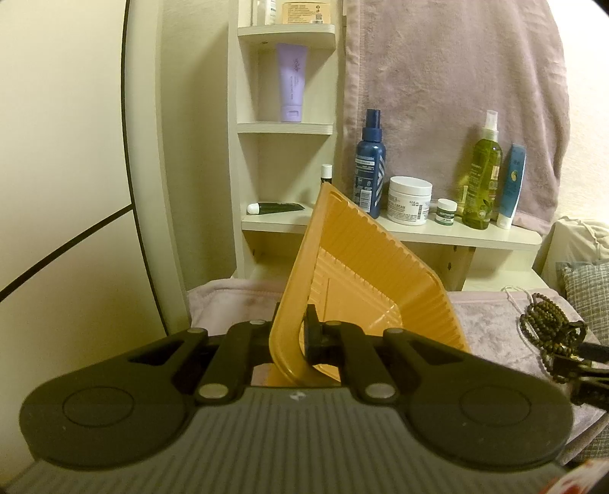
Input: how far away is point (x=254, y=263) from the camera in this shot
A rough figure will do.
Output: Approx. 46 centimetres.
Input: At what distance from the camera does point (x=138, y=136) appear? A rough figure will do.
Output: Approx. 39 centimetres.
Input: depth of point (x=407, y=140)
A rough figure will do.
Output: Approx. 37 centimetres.
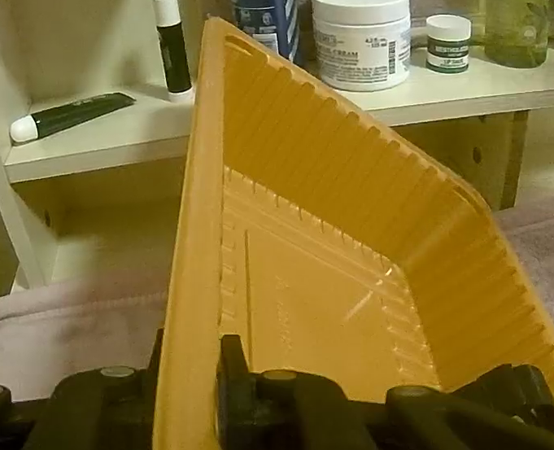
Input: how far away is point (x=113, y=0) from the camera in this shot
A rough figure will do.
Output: Approx. 38 centimetres.
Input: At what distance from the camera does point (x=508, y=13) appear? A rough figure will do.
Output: Approx. 38 centimetres.
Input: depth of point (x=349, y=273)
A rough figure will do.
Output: Approx. 34 centimetres.
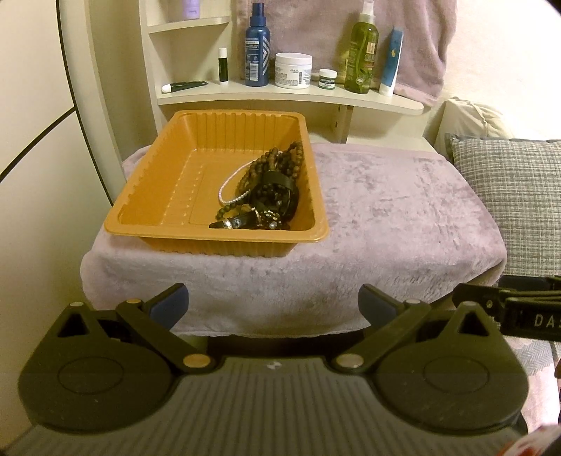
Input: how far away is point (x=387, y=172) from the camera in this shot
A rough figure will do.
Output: Approx. 41 centimetres.
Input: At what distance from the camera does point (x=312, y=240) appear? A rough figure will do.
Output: Approx. 22 centimetres.
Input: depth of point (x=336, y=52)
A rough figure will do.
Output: Approx. 40 centimetres.
